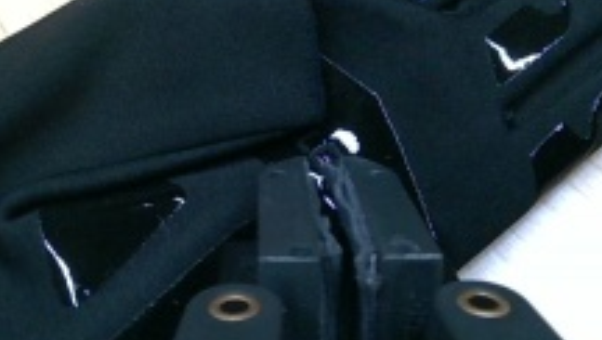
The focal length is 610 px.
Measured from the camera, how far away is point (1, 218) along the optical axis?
0.326 ft

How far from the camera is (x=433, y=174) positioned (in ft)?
0.362

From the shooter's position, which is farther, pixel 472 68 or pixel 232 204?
pixel 472 68

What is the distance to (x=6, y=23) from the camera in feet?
0.477

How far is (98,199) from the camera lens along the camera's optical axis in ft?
0.341

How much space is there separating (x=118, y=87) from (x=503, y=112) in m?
0.074

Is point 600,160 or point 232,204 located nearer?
point 232,204

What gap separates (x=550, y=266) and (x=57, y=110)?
0.095 meters

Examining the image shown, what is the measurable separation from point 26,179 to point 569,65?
0.355 feet

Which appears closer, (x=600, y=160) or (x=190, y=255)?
(x=190, y=255)

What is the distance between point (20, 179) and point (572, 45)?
4.32 inches

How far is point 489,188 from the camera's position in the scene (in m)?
0.113

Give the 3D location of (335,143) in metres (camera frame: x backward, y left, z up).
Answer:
(-0.114, -0.006, 0.005)

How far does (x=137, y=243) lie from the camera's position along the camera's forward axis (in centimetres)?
10.0

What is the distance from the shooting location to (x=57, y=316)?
0.311 ft

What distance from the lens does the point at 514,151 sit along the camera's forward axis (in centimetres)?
11.9

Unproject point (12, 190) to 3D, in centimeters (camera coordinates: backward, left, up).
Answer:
(-10.2, 5.0, -0.4)

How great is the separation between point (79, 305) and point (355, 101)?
61mm

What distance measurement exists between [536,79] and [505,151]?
1.8 cm

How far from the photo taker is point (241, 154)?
109 mm

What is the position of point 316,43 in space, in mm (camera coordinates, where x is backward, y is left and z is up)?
(-117, -3, 24)
